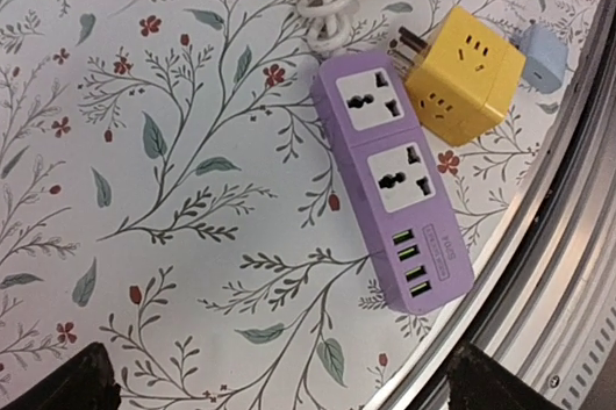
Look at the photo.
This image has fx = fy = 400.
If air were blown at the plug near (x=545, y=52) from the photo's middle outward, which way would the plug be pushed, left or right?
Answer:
Right.
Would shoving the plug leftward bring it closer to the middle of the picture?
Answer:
Yes.
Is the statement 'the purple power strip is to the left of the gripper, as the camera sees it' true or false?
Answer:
False.
